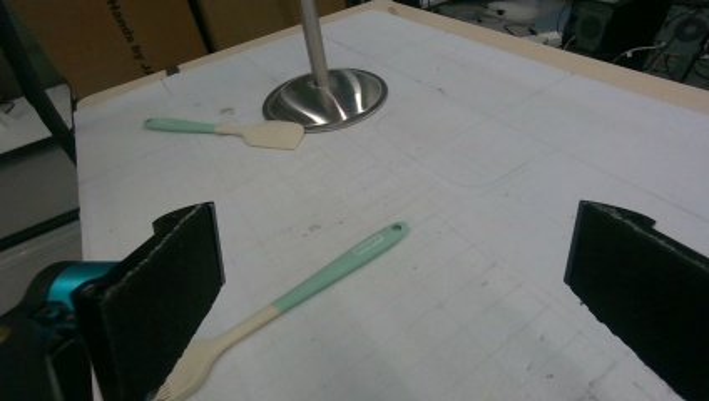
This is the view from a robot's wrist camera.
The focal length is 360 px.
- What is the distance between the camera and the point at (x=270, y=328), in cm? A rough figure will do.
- 22 centimetres.
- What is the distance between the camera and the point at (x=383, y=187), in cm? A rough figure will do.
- 30 centimetres.
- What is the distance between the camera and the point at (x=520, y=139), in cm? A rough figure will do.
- 32 centimetres.
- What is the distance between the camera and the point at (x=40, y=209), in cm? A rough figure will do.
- 137 centimetres.
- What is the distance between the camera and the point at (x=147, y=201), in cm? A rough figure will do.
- 33 centimetres.
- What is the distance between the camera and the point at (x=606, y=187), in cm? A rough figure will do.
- 27 centimetres.
